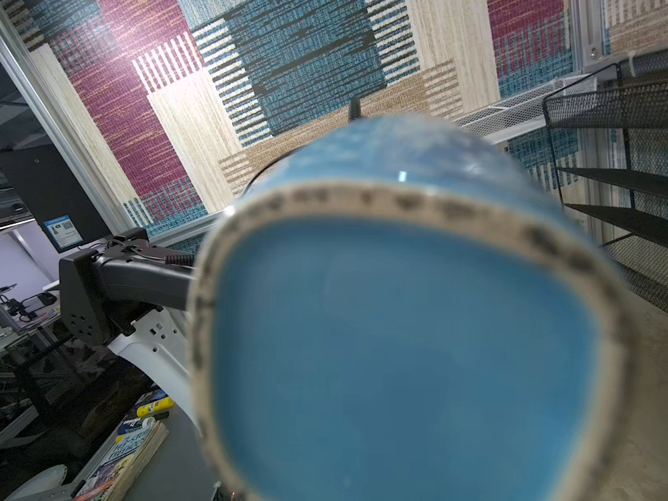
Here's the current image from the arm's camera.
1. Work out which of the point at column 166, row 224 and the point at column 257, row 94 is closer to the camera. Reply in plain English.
The point at column 257, row 94 is nearer.
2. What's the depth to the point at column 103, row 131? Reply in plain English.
24.9 inches, roughly.
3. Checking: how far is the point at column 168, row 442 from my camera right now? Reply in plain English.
I'd say 27.1 inches.
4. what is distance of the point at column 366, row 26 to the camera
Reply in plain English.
The point at column 366, row 26 sits about 20.8 inches away.
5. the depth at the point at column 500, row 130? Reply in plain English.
The depth is 21.2 inches.
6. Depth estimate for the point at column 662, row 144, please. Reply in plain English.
Roughly 17.2 inches from the viewpoint.
